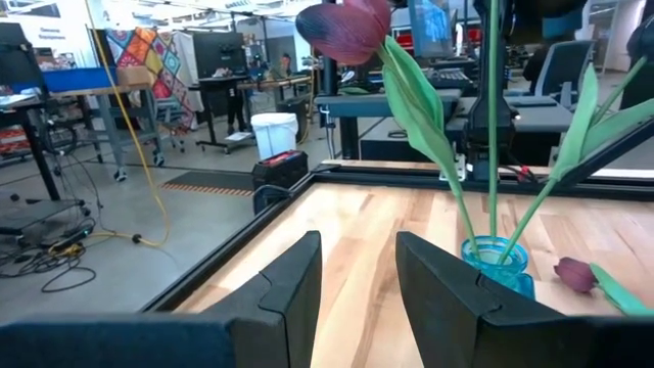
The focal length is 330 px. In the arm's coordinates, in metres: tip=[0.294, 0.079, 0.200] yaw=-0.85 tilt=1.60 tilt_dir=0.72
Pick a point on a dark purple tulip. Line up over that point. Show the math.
Dark purple tulip: at (573, 271)
Spot straight below the gripper: below the picture
Error right in the picture ≈ 0.259 m
Error up in the picture ≈ 0.234 m
Picture right, in the arm's axes = (cos(yaw), sin(yaw)) = (cos(-0.85), sin(-0.85)) = (0.660, -0.751)
Picture up, in the arm's axes = (-sin(yaw), cos(yaw)) = (0.751, 0.660)
Move = error right * picture right + error up * picture up = 0.259 * (0.660, -0.751) + 0.234 * (0.751, 0.660) = (0.347, -0.040) m
Goal = tip + move = (0.294, 0.079) + (0.347, -0.040) = (0.641, 0.039) m
Distance to move = sqrt(0.347^2 + (-0.040)^2) = 0.349 m
Lined up already (within 0.02 m)? 0.349 >= 0.02, so no
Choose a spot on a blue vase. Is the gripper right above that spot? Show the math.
Blue vase: at (507, 274)
Spot straight below the gripper: below the picture
Error right in the picture ≈ 0.107 m
Error up in the picture ≈ 0.103 m
Picture right, in the arm's axes = (cos(yaw), sin(yaw)) = (cos(-0.85), sin(-0.85)) = (0.660, -0.751)
Picture up, in the arm's axes = (-sin(yaw), cos(yaw)) = (0.751, 0.660)
Move = error right * picture right + error up * picture up = 0.107 * (0.660, -0.751) + 0.103 * (0.751, 0.660) = (0.148, -0.012) m
Goal = tip + move = (0.294, 0.079) + (0.148, -0.012) = (0.442, 0.067) m
Distance to move = sqrt(0.148^2 + (-0.012)^2) = 0.148 m
Lined up (within 0.02 m)? 0.148 >= 0.02, so no
